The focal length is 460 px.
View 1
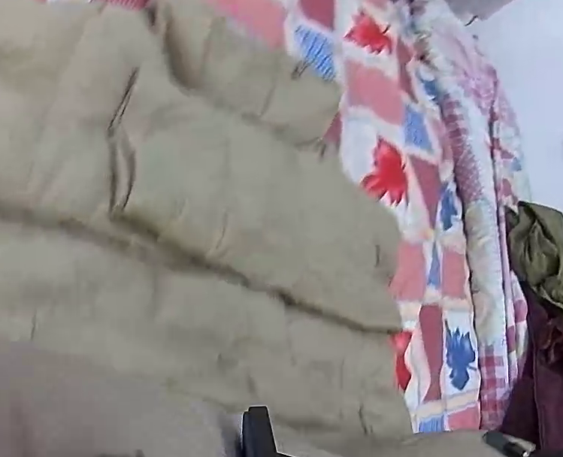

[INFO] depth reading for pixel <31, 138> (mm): 253
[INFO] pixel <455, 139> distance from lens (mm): 1024
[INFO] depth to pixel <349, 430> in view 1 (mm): 422
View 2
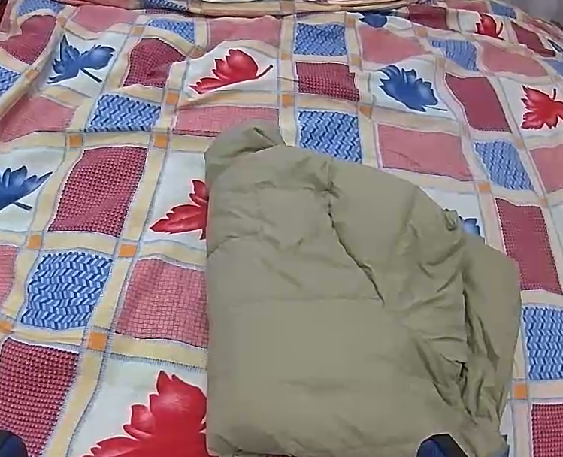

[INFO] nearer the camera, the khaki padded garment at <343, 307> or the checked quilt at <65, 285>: khaki padded garment
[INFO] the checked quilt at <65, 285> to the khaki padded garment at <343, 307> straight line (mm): 300
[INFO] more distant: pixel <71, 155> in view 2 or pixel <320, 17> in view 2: pixel <320, 17> in view 2
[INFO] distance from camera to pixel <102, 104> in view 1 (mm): 304
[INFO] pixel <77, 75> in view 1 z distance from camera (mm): 291
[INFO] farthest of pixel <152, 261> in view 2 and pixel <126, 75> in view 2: pixel <126, 75> in view 2
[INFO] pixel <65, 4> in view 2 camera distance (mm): 777
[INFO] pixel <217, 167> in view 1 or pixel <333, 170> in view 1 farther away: pixel <333, 170> in view 1
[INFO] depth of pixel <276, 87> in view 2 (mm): 694
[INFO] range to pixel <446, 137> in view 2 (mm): 710
